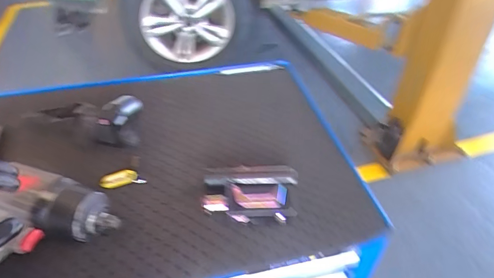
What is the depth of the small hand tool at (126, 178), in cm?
50.9
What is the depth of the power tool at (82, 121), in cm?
58.2
